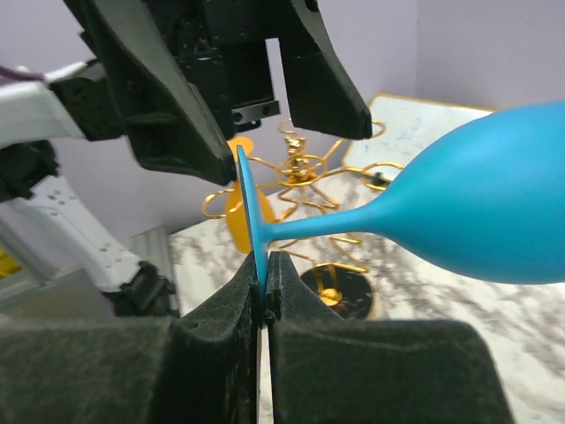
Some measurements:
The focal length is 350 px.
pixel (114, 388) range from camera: 3.0 centimeters.
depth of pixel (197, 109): 13.7 centimeters.
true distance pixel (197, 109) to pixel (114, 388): 12.2 centimeters.
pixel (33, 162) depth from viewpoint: 44.3 centimeters.
